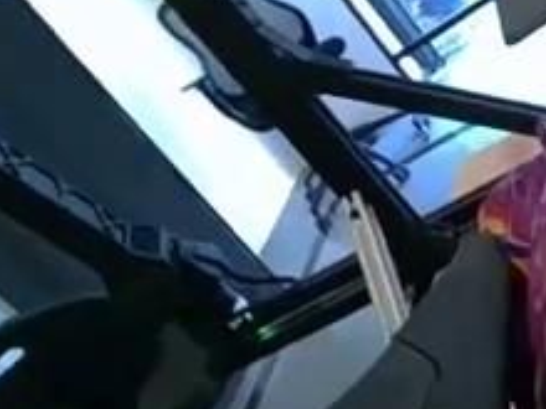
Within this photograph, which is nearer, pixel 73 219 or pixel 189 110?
pixel 73 219

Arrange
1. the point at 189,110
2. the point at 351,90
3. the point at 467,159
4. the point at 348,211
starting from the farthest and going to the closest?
the point at 189,110, the point at 467,159, the point at 348,211, the point at 351,90

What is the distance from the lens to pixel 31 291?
2.36 metres

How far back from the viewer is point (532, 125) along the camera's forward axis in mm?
612

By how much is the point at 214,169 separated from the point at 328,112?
2.64 metres

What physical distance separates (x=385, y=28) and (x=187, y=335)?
108.39 inches

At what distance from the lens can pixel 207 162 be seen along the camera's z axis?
10.797 ft

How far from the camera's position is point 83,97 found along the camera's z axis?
2.35 metres

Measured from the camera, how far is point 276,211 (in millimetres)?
3536

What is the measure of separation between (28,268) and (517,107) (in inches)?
74.78

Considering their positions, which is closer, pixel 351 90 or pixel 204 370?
pixel 351 90

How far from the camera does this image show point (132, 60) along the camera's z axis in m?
3.10

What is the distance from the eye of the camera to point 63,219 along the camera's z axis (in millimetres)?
862

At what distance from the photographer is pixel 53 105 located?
230.3cm

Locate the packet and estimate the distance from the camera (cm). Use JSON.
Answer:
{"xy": [542, 224], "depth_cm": 9.5}

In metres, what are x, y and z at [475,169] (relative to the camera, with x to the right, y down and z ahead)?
(0.207, -0.035, 0.807)

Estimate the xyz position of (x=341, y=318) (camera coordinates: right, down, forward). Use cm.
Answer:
(7.1, 11.2, 81.5)

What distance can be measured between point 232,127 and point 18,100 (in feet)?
4.21
